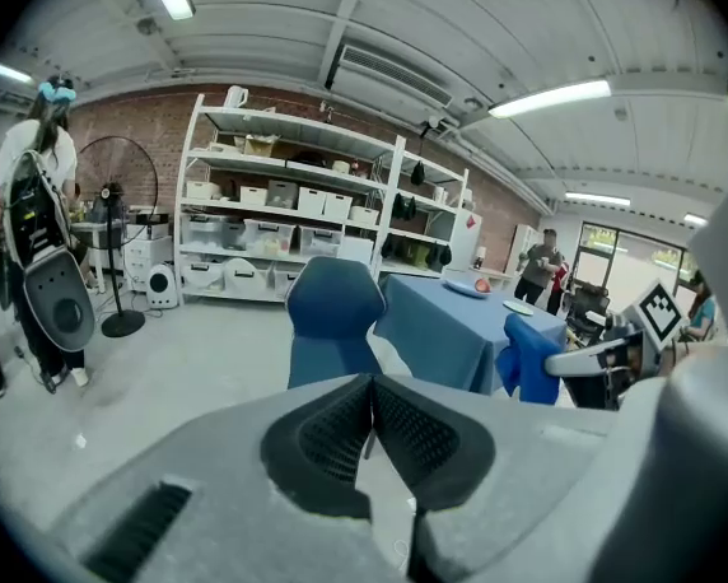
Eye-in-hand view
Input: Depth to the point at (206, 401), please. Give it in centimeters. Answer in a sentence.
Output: The estimated depth of the point at (206, 401) from the camera is 84 centimeters.
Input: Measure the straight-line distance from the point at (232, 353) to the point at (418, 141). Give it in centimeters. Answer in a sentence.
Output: From the point at (232, 353) to the point at (418, 141) it is 364 centimeters.
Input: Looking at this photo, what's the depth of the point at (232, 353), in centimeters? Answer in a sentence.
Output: The camera is separated from the point at (232, 353) by 125 centimeters.
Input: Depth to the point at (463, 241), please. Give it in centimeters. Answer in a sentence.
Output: In camera coordinates, the point at (463, 241) has a depth of 272 centimeters.
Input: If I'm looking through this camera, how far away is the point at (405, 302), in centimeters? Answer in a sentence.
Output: The camera is separated from the point at (405, 302) by 85 centimeters.
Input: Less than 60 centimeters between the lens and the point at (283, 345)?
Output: No.
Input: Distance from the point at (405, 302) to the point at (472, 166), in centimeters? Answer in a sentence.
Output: A string stretched from the point at (472, 166) to the point at (405, 302) would measure 411 centimeters.
